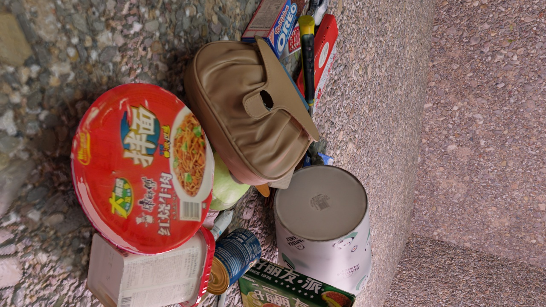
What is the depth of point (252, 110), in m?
0.491
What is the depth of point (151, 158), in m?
0.422
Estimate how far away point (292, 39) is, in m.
0.804
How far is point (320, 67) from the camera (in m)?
0.919
